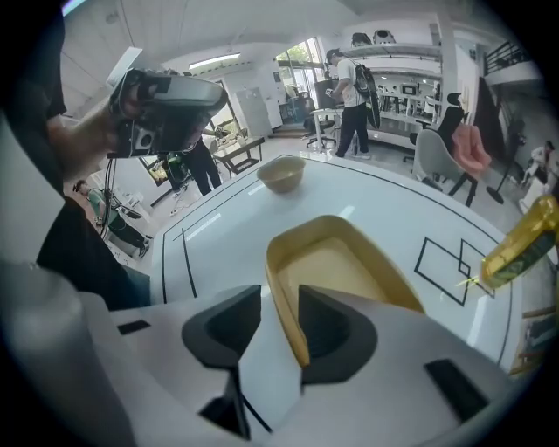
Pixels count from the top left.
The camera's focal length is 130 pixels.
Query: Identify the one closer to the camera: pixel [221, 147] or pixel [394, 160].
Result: Pixel [394, 160]
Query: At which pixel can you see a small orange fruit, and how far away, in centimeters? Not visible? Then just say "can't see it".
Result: can't see it
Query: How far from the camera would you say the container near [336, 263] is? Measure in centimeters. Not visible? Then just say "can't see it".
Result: 15.8 centimetres
